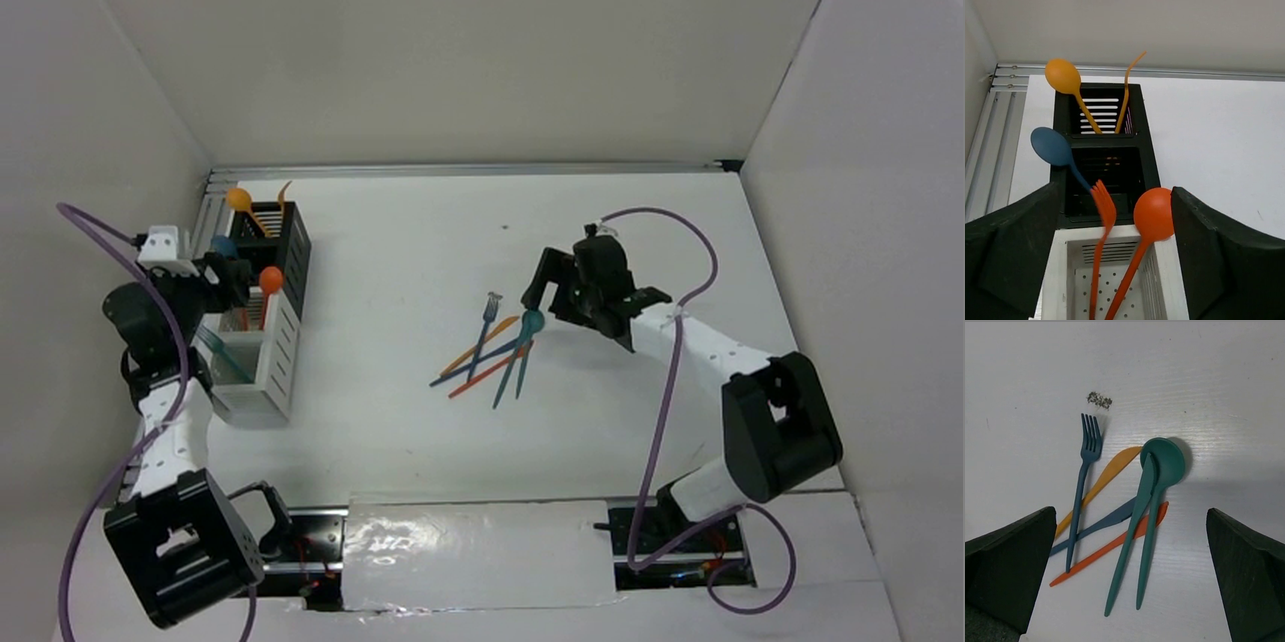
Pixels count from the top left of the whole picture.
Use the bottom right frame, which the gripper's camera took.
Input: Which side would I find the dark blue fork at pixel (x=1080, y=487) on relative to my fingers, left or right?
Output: left
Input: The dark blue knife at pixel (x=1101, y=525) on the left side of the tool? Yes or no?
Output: yes
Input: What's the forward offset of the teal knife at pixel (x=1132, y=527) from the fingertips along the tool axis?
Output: approximately 0.044 m
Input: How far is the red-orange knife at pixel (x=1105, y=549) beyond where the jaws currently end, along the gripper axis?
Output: approximately 0.039 m
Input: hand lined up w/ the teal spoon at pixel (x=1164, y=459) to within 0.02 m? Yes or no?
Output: no
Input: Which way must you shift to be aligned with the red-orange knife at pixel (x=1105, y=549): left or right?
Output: left
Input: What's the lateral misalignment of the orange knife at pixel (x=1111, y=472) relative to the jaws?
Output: 0.023 m to the left
